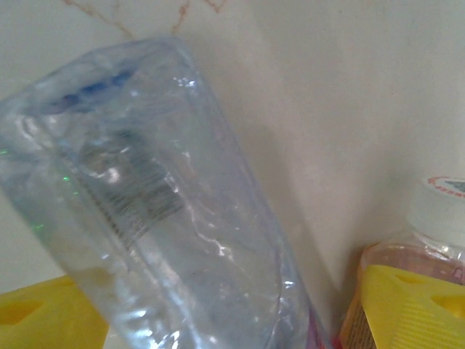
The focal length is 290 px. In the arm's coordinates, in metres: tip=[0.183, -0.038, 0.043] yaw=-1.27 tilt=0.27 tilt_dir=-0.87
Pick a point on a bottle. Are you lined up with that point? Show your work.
Bottle: pixel (429, 233)
Spot straight below the gripper: (220, 235)
Error right in the picture ≈ 0.068 m
Error up in the picture ≈ 0.010 m
Picture right, in the arm's axes = (cos(yaw), sin(yaw)) = (cos(-1.27), sin(-1.27)) = (0.296, -0.955)
Picture up, in the arm's axes = (-sin(yaw), cos(yaw)) = (0.955, 0.296)
Move = error right · picture right + error up · picture up = 0.068 · (0.296, -0.955) + 0.010 · (0.955, 0.296) = (0.030, -0.062) m
Target = tip + move = (0.183, -0.038) + (0.030, -0.062) = (0.213, -0.100) m
Length of the move = √(0.030² + (-0.062)²) = 0.069 m
Lined up (within 0.02 m)? 0.069 ≥ 0.02, so no
